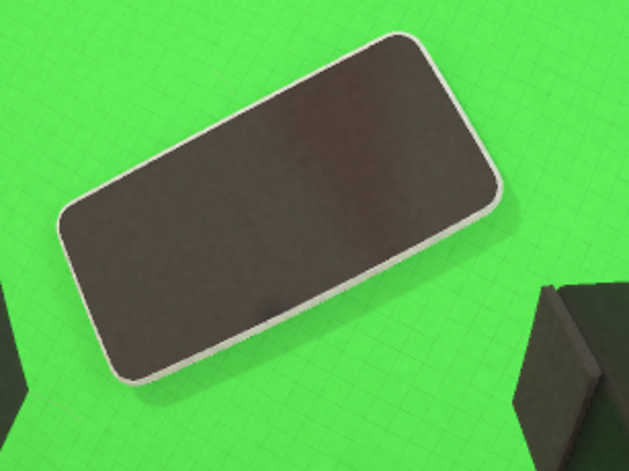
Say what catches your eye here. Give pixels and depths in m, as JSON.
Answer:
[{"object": "phone", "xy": [275, 209], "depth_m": 0.210}]

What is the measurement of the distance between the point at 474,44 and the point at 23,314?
0.618ft

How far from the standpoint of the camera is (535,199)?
0.207 meters

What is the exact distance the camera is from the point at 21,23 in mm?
241

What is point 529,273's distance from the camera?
20.5cm

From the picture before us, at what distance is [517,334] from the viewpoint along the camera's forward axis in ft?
0.667

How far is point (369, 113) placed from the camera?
209mm

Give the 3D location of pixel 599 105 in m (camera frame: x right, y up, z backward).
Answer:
(0.097, 0.042, -0.207)

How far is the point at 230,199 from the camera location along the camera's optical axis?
0.212m

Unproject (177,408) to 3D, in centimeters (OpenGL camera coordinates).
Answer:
(-4.5, -5.9, -21.5)

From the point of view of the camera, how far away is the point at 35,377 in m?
0.223

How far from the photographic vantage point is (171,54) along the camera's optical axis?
230 mm
